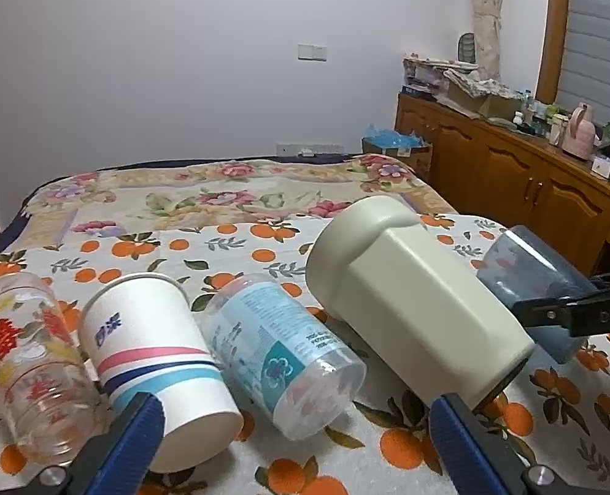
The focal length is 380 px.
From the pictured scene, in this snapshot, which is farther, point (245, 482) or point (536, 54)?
point (536, 54)

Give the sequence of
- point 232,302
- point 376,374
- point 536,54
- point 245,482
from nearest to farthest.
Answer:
point 245,482
point 232,302
point 376,374
point 536,54

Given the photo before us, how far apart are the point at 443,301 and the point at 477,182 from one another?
5.637ft

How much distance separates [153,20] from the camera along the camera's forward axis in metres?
1.608

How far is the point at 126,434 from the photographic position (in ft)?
0.274

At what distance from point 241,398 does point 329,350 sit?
6.9 cm

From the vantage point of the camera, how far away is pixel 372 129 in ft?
7.629

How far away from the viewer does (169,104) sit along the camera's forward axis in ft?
6.186

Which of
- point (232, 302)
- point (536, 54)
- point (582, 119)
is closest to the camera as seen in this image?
point (232, 302)

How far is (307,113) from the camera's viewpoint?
216.5 cm

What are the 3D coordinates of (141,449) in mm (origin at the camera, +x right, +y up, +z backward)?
(-47, -56, -89)

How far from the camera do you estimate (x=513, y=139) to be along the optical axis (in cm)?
143.4

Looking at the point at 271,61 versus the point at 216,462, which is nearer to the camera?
the point at 216,462

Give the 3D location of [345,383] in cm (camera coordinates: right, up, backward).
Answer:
(2.0, -6.8, -17.9)

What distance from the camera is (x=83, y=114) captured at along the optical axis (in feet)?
5.683

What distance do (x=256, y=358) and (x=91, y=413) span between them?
8.9cm

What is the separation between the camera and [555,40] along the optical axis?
56.57 inches

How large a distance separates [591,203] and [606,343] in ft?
3.773

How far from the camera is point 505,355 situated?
16.2 centimetres

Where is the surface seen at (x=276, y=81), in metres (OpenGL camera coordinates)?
(-0.158, 0.953, -2.008)

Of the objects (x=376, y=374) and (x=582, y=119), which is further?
(x=582, y=119)

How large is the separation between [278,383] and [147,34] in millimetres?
2072

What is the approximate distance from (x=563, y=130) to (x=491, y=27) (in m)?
0.839
